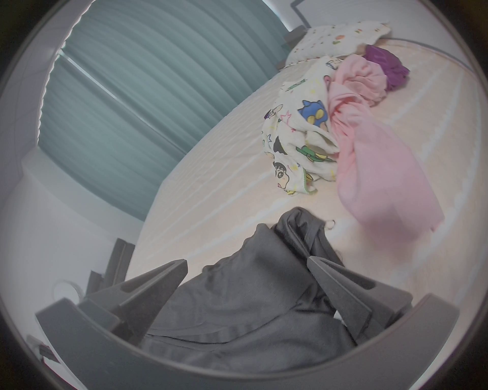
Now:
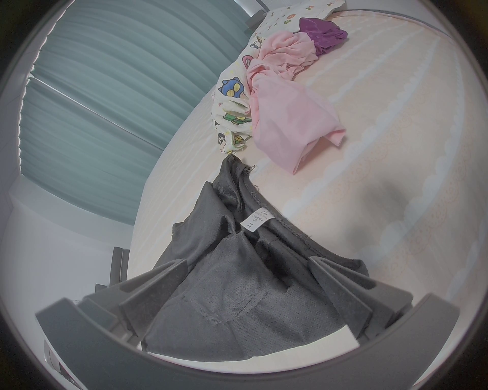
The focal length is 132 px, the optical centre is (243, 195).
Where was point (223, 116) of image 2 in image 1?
[297, 148]
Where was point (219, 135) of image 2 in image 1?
[277, 165]
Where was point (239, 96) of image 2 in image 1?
[319, 125]
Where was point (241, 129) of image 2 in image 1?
[318, 169]
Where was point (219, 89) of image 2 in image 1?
[299, 111]
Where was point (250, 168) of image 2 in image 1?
[325, 223]
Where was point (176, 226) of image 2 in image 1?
[209, 270]
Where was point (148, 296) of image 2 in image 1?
on the gripper
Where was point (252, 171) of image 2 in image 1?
[326, 227]
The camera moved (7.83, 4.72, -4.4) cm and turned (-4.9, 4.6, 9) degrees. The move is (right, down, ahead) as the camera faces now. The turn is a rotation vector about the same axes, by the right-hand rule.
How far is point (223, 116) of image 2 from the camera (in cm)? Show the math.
Match in image 1: (297, 148)
Lens distortion: too large to triangulate
Depth by eye ≈ 19.8 cm
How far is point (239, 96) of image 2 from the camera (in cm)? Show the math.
Match in image 1: (319, 125)
Lens distortion: too large to triangulate
Depth by eye ≈ 18.7 cm
